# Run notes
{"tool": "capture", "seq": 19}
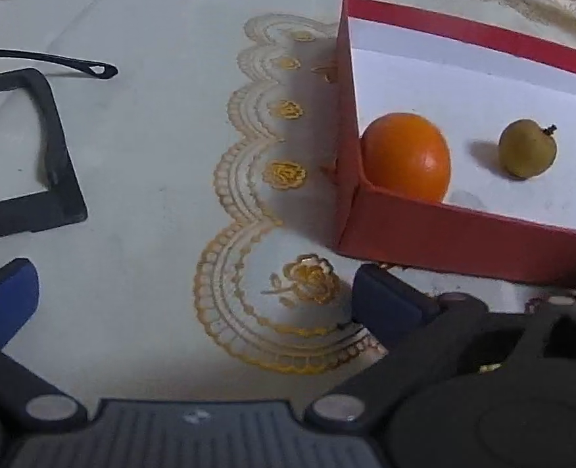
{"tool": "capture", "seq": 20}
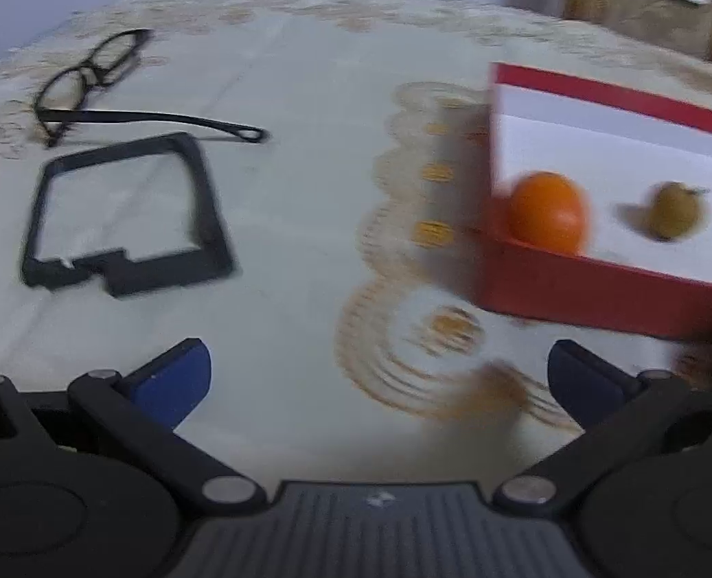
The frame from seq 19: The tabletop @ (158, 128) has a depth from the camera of 21.3 cm.
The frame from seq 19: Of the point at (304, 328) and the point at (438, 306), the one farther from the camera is the point at (304, 328).
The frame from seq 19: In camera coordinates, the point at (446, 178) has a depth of 16.6 cm.
